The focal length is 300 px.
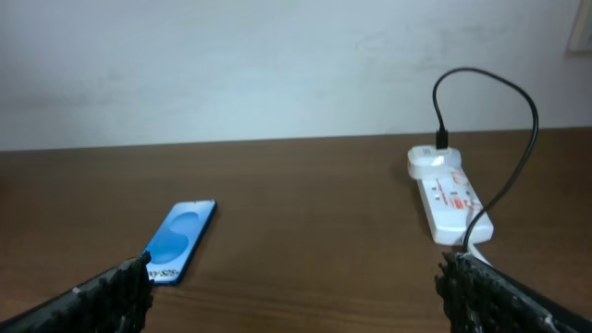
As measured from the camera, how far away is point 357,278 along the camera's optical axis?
334 mm

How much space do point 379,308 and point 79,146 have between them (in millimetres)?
853

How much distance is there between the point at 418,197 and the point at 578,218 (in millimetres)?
182

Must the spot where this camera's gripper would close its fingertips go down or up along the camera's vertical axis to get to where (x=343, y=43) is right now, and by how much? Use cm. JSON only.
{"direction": "up", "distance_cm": 26.2}

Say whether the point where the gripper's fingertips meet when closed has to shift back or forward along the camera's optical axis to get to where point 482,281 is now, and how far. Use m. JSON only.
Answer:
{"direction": "back", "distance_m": 0.018}

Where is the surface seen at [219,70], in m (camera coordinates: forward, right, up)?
(0.624, -0.153, 0.197)

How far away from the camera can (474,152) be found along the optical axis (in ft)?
1.708

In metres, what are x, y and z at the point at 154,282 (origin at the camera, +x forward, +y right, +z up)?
(0.091, -0.042, -0.036)

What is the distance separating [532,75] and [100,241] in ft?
2.505

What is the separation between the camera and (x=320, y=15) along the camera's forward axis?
54.0cm

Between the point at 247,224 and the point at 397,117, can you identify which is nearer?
the point at 247,224

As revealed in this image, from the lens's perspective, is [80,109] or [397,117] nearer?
[397,117]

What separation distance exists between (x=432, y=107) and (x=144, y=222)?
1.824 feet

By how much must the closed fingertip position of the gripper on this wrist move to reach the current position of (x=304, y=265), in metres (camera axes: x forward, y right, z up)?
(0.266, 0.014, -0.085)

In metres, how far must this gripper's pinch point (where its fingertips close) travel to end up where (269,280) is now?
0.273

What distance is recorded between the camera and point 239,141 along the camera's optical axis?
697mm

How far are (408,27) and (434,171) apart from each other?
0.272 m

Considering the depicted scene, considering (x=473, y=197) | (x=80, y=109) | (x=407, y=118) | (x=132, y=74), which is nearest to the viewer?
(x=473, y=197)

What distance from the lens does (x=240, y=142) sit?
0.691m

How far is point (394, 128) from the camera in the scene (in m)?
0.616

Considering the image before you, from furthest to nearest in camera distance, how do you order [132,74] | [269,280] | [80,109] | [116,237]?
[80,109], [132,74], [116,237], [269,280]

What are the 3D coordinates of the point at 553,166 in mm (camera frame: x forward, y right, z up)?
(455, 399, -2)

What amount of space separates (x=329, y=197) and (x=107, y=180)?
1.528 feet

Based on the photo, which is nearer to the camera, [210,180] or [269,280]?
[269,280]

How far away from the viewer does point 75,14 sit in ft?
2.038

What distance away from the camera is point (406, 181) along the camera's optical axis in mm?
475

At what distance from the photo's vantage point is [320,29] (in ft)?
1.809
